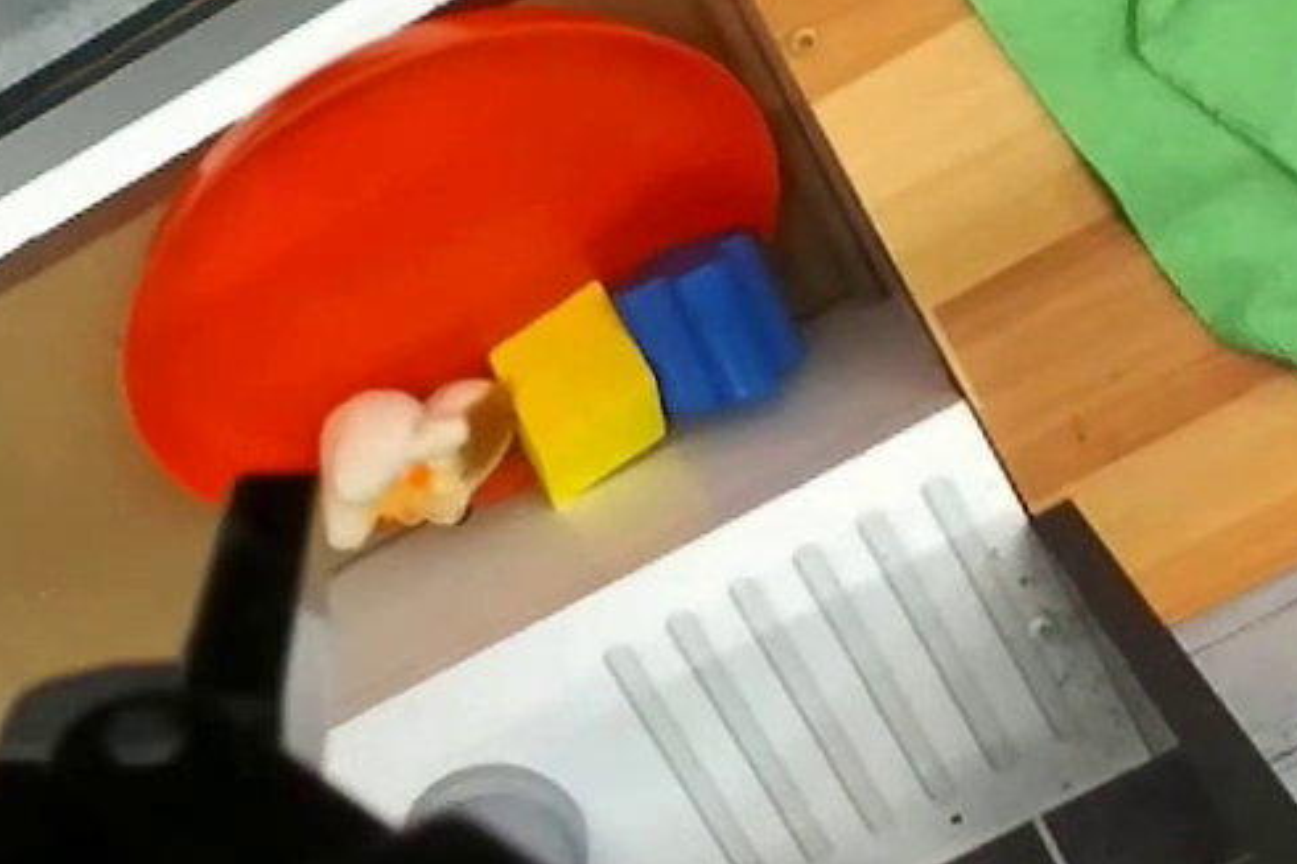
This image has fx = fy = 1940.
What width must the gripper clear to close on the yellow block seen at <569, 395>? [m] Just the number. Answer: 0.041
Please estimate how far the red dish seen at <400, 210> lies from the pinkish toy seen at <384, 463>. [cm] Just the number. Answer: 7.1
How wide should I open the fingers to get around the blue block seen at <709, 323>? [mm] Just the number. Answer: 41
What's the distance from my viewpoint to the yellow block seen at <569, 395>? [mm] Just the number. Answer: 549
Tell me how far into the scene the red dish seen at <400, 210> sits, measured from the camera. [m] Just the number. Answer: 0.519
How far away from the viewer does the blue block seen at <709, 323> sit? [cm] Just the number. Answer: 52.9
